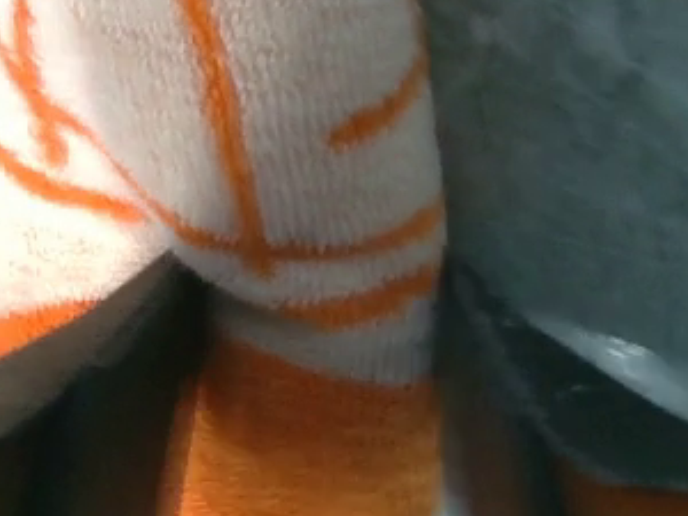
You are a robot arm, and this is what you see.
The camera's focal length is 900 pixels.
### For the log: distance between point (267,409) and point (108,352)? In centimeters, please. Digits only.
4.4

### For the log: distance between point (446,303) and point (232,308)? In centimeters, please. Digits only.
3.1

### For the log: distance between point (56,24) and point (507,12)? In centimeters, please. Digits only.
6.5

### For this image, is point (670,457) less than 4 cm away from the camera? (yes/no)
No

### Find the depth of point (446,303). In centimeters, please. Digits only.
13.5

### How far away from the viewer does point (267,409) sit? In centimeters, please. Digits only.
14.0

